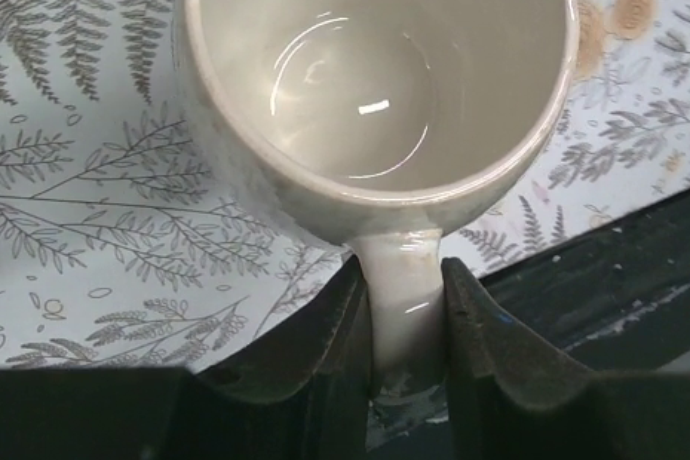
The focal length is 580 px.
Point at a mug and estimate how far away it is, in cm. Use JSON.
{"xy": [376, 28], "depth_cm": 15.6}
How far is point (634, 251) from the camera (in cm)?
35.9
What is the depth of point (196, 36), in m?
0.104
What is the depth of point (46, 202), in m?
0.212
